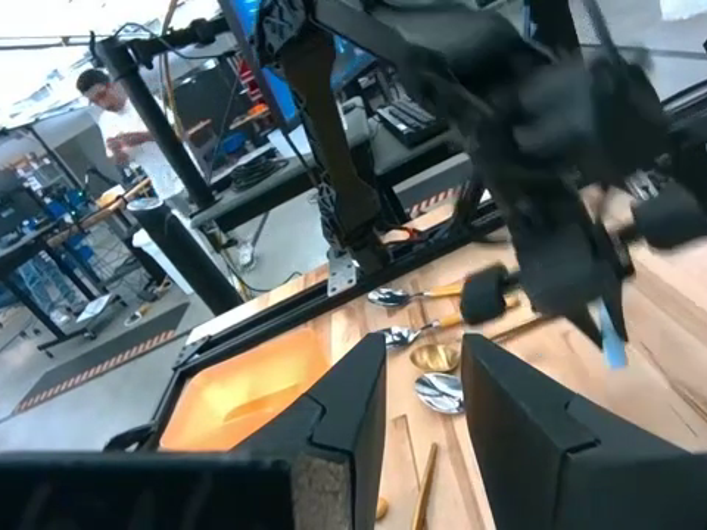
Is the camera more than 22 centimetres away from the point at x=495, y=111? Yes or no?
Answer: Yes
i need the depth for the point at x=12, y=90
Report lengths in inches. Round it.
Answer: 174
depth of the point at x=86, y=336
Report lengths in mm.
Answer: 4313
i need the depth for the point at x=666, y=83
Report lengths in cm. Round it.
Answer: 289
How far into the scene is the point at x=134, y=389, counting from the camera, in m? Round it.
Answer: 2.96
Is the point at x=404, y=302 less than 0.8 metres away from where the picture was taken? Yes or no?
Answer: Yes
